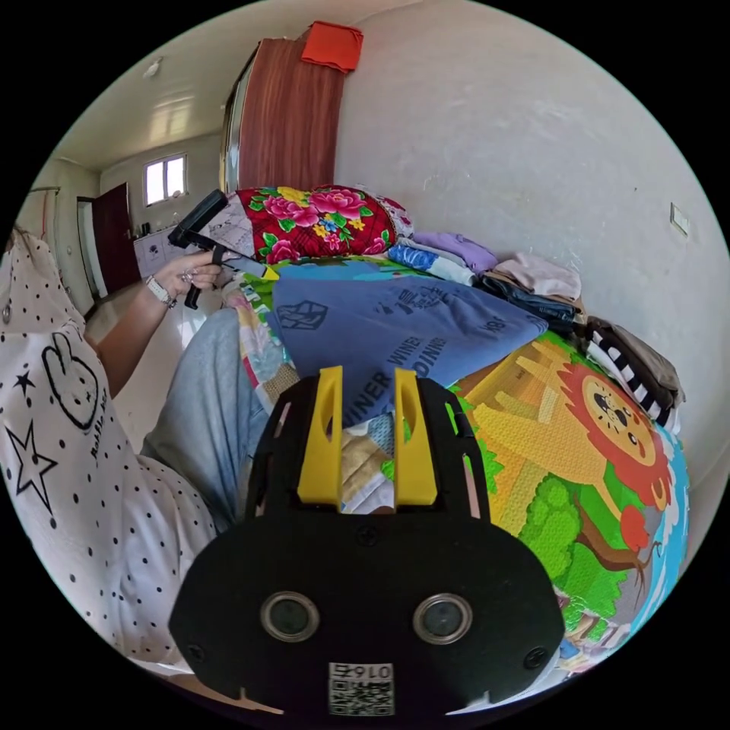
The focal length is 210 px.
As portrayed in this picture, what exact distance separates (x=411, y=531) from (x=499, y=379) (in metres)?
0.303

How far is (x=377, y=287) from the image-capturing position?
1.553ft

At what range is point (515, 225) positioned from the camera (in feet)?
2.108

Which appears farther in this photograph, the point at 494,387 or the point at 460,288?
the point at 460,288

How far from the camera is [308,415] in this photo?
0.282 feet

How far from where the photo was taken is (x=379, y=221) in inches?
33.03

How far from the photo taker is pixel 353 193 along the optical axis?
0.847m

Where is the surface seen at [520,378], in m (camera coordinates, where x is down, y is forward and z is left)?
(0.009, 0.288, -0.246)

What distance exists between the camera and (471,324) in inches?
14.35

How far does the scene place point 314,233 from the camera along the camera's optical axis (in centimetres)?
68.1

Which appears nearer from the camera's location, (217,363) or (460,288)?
(217,363)

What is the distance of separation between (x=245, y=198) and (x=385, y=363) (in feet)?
3.175

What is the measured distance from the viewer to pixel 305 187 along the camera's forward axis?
43.10 inches

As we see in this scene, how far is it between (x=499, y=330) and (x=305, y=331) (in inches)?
13.13

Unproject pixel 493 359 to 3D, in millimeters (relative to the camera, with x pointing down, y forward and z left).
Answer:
(-20, 289, -193)

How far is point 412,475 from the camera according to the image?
6.5 centimetres

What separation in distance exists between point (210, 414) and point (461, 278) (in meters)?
0.783

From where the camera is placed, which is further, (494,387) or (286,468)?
(494,387)

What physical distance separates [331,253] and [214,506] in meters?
0.837

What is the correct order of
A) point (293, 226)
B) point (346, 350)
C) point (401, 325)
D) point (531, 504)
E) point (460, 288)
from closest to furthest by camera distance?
1. point (531, 504)
2. point (346, 350)
3. point (401, 325)
4. point (460, 288)
5. point (293, 226)

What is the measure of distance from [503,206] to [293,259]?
90.1 centimetres

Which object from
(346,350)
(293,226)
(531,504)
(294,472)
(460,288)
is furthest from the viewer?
(293,226)

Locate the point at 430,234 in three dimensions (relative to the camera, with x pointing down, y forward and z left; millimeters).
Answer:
(-570, 760, -270)
